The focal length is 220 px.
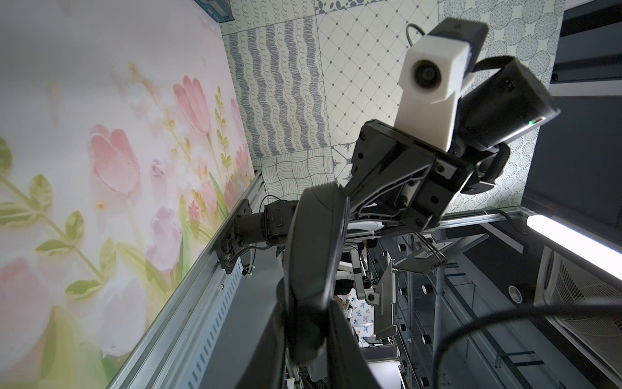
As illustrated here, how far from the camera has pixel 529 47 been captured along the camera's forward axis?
2.106ft

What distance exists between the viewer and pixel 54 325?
16.3 centimetres

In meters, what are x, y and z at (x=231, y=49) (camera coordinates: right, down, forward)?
(-0.230, -0.402, 0.668)

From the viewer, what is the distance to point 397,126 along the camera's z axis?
8.23 inches

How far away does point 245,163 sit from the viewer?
645 millimetres

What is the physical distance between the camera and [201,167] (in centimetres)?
39.9

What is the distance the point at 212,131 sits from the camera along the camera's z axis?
45.8 centimetres

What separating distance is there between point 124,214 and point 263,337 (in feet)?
0.794

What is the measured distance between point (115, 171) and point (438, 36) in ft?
1.018

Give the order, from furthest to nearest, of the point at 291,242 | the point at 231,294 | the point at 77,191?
the point at 231,294
the point at 77,191
the point at 291,242

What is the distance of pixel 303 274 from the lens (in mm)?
84

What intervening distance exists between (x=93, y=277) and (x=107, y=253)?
23mm

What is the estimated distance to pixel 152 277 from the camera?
25.8cm

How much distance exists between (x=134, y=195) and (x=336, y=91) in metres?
0.615

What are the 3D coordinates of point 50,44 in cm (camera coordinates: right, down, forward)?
(-21.7, -11.5, 18.4)

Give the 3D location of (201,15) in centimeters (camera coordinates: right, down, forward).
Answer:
(-23.2, -35.9, 48.1)

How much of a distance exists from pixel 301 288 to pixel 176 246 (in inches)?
11.47

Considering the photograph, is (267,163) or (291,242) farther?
(267,163)

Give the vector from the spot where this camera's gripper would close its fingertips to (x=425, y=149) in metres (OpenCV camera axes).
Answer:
(0.099, -0.081, 0.087)

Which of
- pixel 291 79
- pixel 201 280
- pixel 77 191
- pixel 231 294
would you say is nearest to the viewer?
pixel 77 191

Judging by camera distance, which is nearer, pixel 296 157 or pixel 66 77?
pixel 66 77

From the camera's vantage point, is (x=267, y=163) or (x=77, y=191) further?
(x=267, y=163)

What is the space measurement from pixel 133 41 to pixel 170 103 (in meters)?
0.079

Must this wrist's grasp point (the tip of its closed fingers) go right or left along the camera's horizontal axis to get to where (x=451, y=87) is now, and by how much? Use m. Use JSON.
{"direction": "right", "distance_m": 0.097}

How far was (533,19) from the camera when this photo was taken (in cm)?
61.9

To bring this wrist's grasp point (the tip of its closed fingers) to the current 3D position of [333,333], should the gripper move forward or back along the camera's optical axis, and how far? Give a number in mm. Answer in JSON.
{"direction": "back", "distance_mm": 19}

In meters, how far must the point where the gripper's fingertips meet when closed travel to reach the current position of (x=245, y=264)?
0.472
